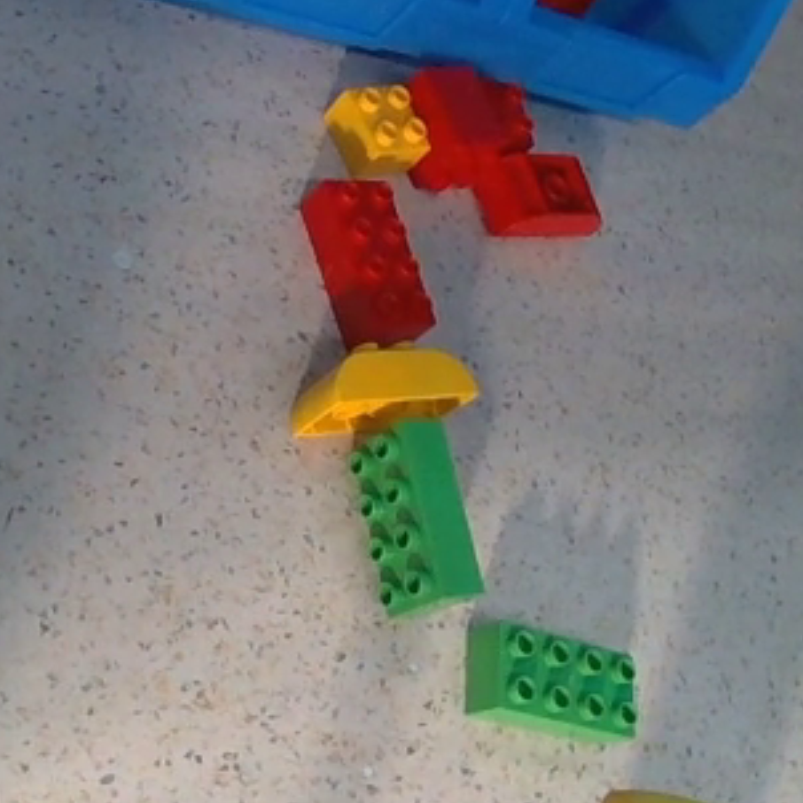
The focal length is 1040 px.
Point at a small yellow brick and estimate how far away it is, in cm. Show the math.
Position in the image: (373, 126)
Opposite edges: (358, 87), (397, 172)
Apparent size = √((397 - 358)² + (172 - 87)²) = 94 px
Physical size ≈ 3.7 cm
Distance = focal length · physical size / apparent size = 1040 · 3.7 / 94 = 40.9 cm
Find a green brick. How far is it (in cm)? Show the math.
Position in the image: (402, 466)
Opposite edges: (390, 429), (435, 607)
Apparent size = √((435 - 390)² + (607 - 429)²) = 184 px
Physical size ≈ 6.2 cm
Distance = focal length · physical size / apparent size = 1040 · 6.2 / 184 = 35.0 cm
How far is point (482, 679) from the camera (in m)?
0.363
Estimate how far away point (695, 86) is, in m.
0.492
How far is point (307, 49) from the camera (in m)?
0.444
